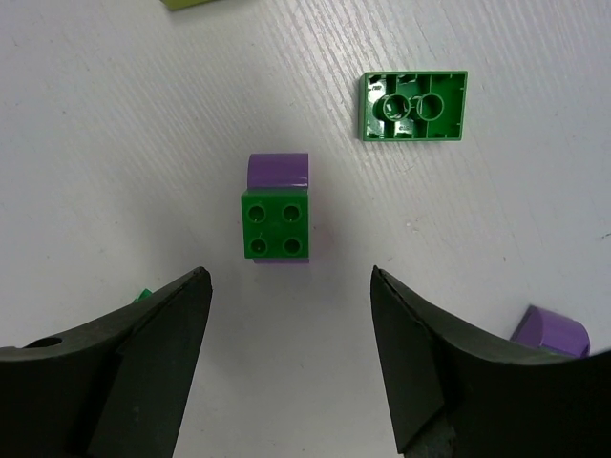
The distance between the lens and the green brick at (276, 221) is 18 centimetres.
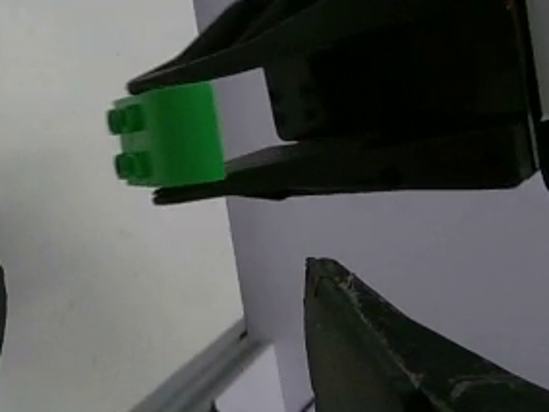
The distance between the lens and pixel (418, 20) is 25 centimetres.
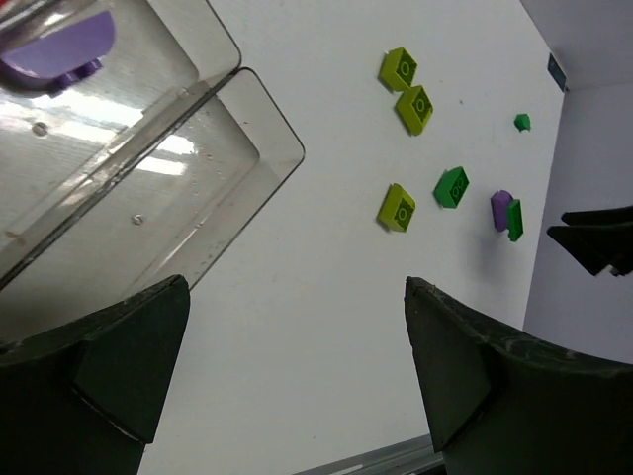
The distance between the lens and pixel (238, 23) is 31 centimetres.
